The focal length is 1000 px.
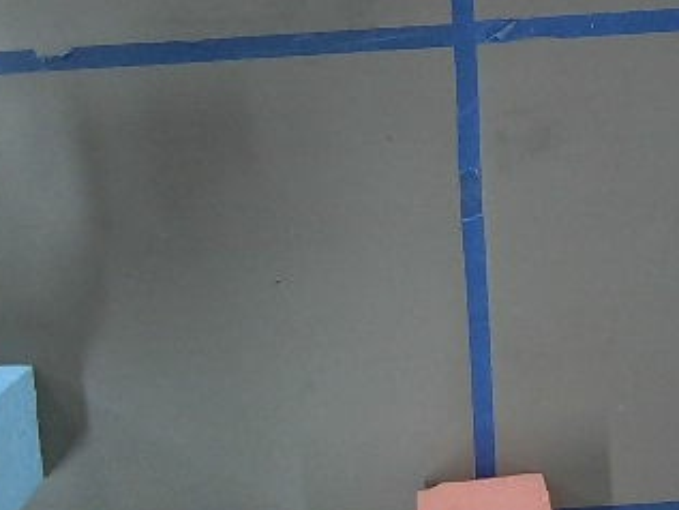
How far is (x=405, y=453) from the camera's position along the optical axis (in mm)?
488

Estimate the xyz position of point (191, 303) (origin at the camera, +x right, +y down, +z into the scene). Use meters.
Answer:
(-0.068, 0.022, 0.478)

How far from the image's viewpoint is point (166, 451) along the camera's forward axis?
499mm

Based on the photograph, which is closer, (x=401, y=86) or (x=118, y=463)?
(x=401, y=86)

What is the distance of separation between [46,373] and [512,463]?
22.7cm

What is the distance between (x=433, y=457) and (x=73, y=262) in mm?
193

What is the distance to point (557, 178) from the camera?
0.447 metres

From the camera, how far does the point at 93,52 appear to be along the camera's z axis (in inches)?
17.79

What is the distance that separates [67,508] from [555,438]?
241mm

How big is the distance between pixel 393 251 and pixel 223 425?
0.119m

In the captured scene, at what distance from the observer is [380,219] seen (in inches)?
18.09

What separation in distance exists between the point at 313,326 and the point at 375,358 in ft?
0.109

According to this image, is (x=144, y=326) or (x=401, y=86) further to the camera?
(x=144, y=326)

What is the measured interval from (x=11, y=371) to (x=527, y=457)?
0.808ft

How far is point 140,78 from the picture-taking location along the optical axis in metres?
0.453

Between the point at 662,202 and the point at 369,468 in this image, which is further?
the point at 369,468

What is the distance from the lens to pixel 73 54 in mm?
453

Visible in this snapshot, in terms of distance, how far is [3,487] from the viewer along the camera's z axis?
1.514 ft

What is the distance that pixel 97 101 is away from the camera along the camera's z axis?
1.501 ft

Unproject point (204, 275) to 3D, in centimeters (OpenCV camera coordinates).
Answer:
(-6.2, 0.9, 47.4)

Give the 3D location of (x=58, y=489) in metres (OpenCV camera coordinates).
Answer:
(-0.135, 0.113, 0.510)
